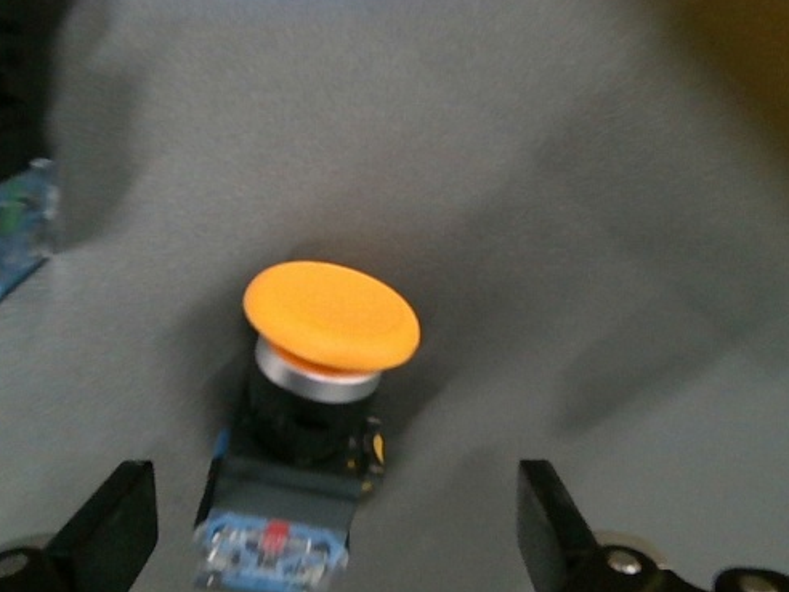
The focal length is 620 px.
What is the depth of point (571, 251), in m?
0.156
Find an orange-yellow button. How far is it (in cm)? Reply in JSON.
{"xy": [323, 313], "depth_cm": 13.7}
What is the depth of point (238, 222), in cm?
14.6
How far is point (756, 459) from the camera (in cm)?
18.4
